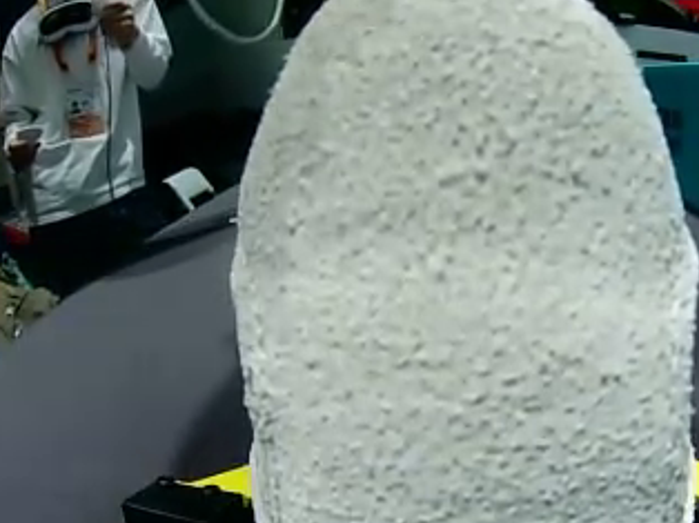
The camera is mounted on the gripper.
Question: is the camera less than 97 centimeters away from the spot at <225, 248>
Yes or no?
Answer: yes

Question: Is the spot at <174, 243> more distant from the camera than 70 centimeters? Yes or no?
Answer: no

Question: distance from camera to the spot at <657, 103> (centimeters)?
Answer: 39.0 centimeters

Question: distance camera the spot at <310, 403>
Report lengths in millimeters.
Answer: 61 millimeters

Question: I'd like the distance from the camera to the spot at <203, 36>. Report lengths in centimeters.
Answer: 249.5 centimeters

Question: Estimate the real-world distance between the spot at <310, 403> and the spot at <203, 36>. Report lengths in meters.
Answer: 2.921 meters

